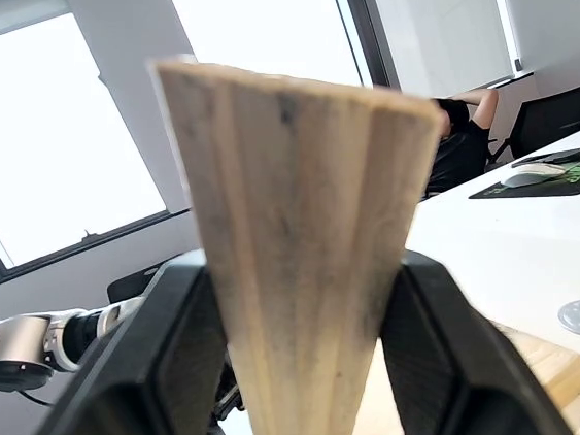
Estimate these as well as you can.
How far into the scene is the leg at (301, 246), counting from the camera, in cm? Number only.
6.4
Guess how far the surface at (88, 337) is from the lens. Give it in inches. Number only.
12.5
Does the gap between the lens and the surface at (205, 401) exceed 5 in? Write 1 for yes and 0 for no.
0
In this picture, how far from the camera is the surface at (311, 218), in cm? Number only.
6.3
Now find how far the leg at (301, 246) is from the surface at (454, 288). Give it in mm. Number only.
33
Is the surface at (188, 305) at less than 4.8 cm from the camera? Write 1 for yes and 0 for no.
0
